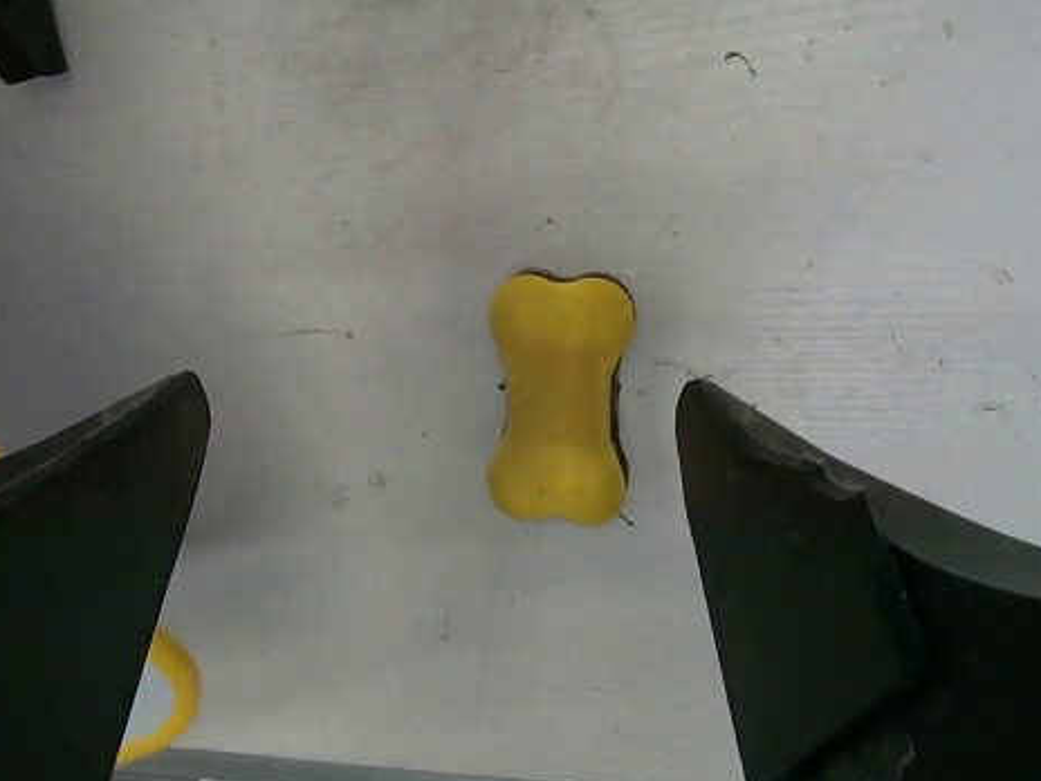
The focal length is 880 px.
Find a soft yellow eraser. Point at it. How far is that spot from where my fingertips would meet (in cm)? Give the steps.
Where the fingertips would meet: pixel (439, 396), depth ≈ 14.9 cm
Soft yellow eraser: pixel (562, 335), depth ≈ 24.2 cm
Ahead = object depth - fingertip depth = 24.2 - 14.9 = 9.3 cm
Right of the fingertips ≈ 3.0 cm
Down from the fingertips ≈ -0.6 cm
Straight-line distance = √(ahead² + right² + down²) = √(9.3² + 3.0² + (-0.6)²) = 9.8 cm
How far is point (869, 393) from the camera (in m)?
0.248
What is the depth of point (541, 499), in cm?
25.3
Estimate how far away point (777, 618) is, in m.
0.100
